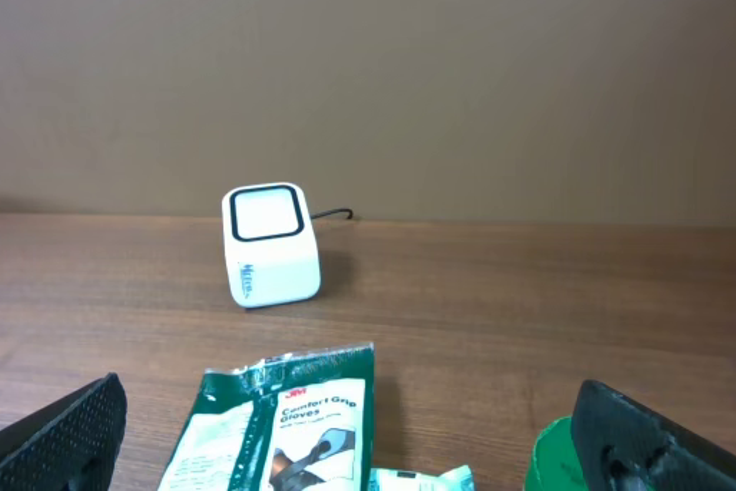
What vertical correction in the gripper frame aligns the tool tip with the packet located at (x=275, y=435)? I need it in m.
The gripper's vertical error to the packet located at (x=275, y=435), expressed in its own frame, is 0.163 meters down.

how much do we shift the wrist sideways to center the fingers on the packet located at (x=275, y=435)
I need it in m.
Roughly 0.046 meters to the left for the packet located at (x=275, y=435).

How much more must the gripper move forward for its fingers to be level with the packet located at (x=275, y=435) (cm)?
Approximately 13.7 centimeters.

